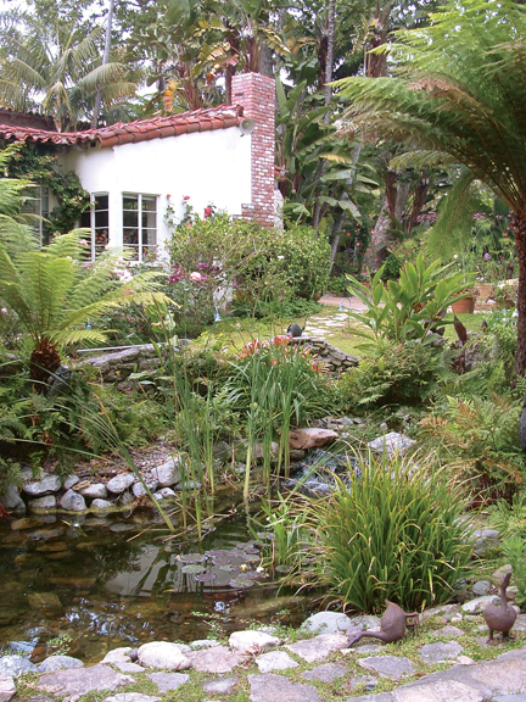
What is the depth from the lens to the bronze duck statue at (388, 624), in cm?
243.6
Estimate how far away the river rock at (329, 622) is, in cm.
277.0
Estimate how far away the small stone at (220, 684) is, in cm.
216.8
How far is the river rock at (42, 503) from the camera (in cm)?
458.2
